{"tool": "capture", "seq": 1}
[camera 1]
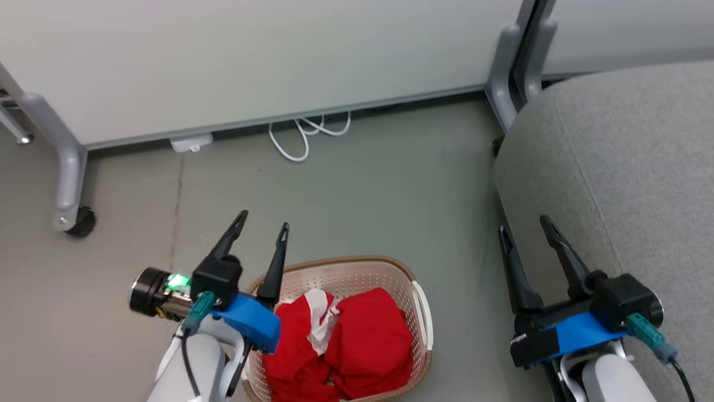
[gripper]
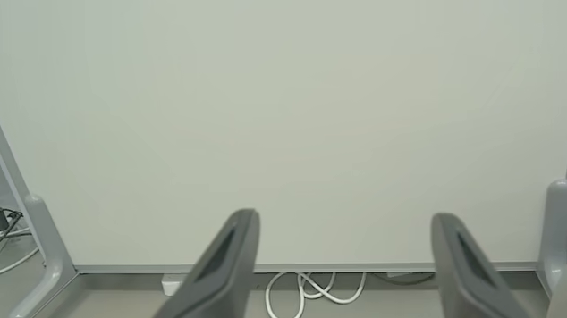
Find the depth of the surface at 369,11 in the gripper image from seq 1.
The surface at 369,11 in the gripper image from seq 1 lies at roughly 620mm from the camera.
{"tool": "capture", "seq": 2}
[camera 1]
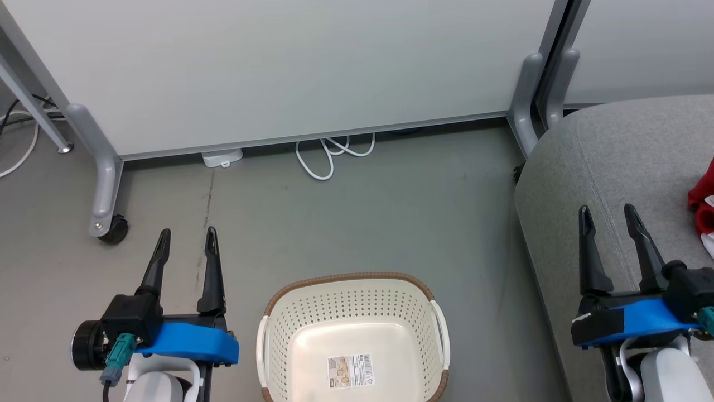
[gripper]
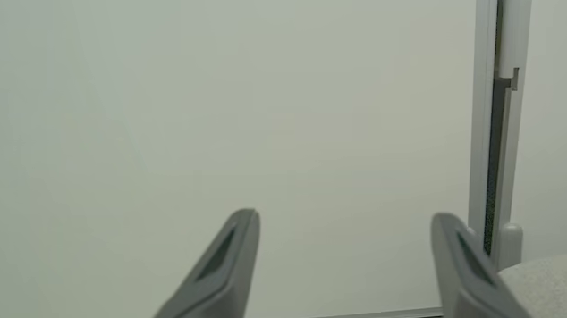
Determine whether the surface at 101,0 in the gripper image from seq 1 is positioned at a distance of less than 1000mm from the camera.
yep
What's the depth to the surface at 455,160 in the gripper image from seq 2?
The depth at the surface at 455,160 in the gripper image from seq 2 is 668mm.
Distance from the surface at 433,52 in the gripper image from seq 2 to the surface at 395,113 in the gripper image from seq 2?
In the real scene, the surface at 395,113 in the gripper image from seq 2 and the surface at 433,52 in the gripper image from seq 2 are separated by 103mm, point to point.
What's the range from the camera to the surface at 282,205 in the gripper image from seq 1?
The surface at 282,205 in the gripper image from seq 1 appears at a camera distance of 782mm.
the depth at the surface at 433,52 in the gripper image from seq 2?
The surface at 433,52 in the gripper image from seq 2 lies at roughly 623mm from the camera.
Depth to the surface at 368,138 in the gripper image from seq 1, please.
The camera sees the surface at 368,138 in the gripper image from seq 1 at a depth of 693mm.
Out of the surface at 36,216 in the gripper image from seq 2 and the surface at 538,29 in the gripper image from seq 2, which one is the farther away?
Comparing the surface at 538,29 in the gripper image from seq 2 and the surface at 36,216 in the gripper image from seq 2, the more distant object is the surface at 36,216 in the gripper image from seq 2.
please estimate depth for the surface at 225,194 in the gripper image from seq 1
The photo places the surface at 225,194 in the gripper image from seq 1 at a depth of 801mm.
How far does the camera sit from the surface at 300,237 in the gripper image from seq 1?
The distance from the camera to the surface at 300,237 in the gripper image from seq 1 is 801mm.
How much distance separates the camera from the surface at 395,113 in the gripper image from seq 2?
From the lens, the surface at 395,113 in the gripper image from seq 2 is about 655mm away.
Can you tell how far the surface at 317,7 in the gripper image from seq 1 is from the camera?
The camera sees the surface at 317,7 in the gripper image from seq 1 at a depth of 637mm.
